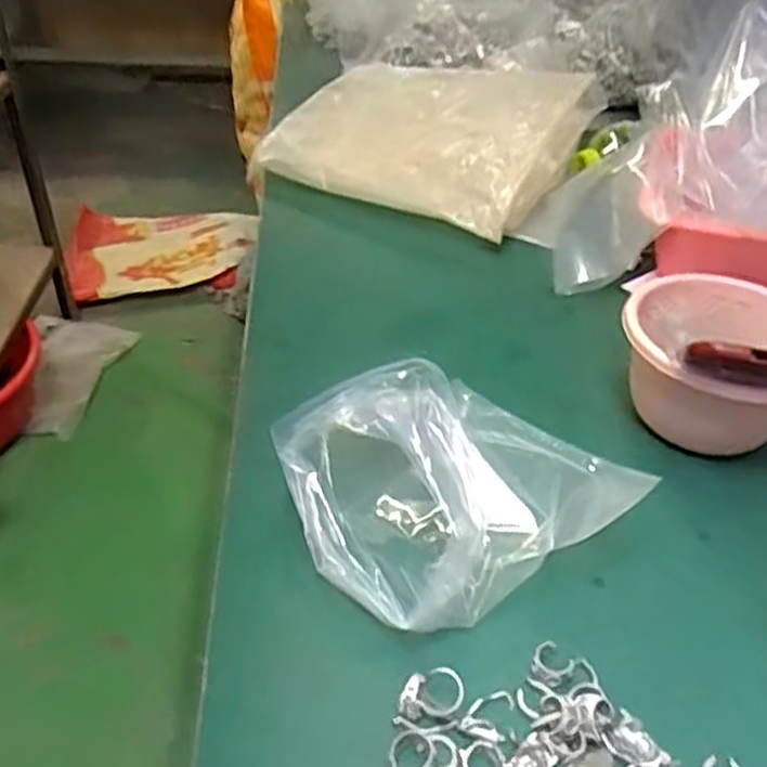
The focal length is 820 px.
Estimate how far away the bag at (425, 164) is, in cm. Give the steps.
Endpoints: (256, 146), (567, 162)
Real span: about 35.0 cm
Span in pixels = sqrt((567 - 256)^2 + (162 - 146)^2) = 311 px
Depth = focal length * real span / span in pixels = 820 * 35.0 / 311 = 92.3 cm
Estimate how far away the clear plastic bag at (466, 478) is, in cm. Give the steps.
Endpoints: (271, 429), (658, 480)
Real span: about 25.4 cm
Span in pixels = sqrt((658 - 271)^2 + (480 - 429)^2) = 390 px
Depth = focal length * real span / span in pixels = 820 * 25.4 / 390 = 53.4 cm
